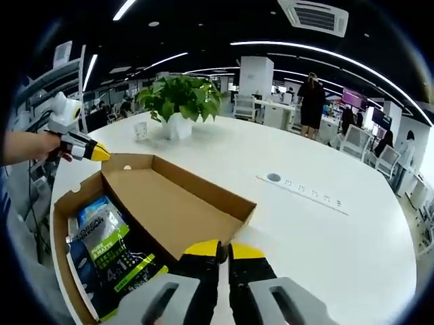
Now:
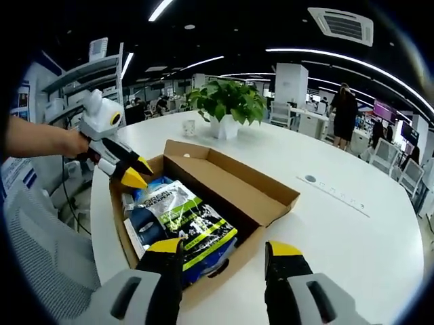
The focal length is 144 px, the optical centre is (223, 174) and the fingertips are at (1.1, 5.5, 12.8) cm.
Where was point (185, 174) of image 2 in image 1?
[116, 195]
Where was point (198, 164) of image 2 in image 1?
[139, 179]
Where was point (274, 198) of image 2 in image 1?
[226, 212]
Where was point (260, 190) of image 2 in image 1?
[209, 203]
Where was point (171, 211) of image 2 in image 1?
[101, 244]
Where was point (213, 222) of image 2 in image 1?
[142, 257]
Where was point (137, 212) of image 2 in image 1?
[75, 245]
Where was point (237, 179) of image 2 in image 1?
[183, 190]
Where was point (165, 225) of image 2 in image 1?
[96, 262]
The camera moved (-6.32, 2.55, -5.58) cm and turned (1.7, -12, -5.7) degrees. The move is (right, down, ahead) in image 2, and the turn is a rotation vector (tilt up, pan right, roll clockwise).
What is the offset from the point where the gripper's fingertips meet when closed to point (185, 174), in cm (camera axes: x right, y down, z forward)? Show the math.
Match in image 1: (116, 195)
Lens distortion: too large to triangulate
Depth ≈ 27.3 cm
Right of the camera = (x - centre x) · depth / focal length = (185 - 223) · 27.3 / 144 = -7.2 cm
Down from the camera = (y - centre y) · depth / focal length = (174 - 174) · 27.3 / 144 = 0.0 cm
Offset = (right, down, depth) - fingertips = (-7.2, 0.0, 27.3) - (1.1, 5.5, 12.8) = (-8.3, -5.5, 14.5) cm
If I closed now, would that point be between the fingertips? no
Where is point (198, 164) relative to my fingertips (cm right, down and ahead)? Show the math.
Match in image 1: (139, 179)
Lens distortion: too large to triangulate
Depth ≈ 35.4 cm
Right of the camera ≈ -6.2 cm
Down from the camera ≈ -2.3 cm
Offset = (right, down, depth) - fingertips = (-6.2, -2.3, 35.4) - (1.1, 5.5, 12.8) = (-7.3, -7.8, 22.6) cm
If I closed now, would that point be between the fingertips? no
